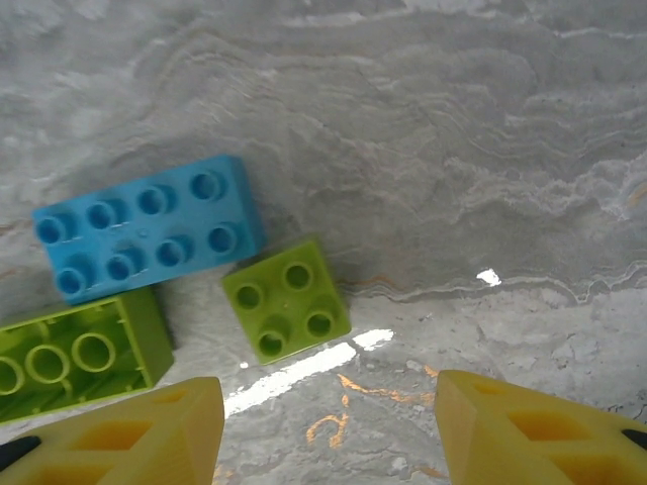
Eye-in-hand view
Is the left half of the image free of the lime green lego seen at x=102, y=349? No
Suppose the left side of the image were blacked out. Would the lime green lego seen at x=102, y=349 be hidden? Yes
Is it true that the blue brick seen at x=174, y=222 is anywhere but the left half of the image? No
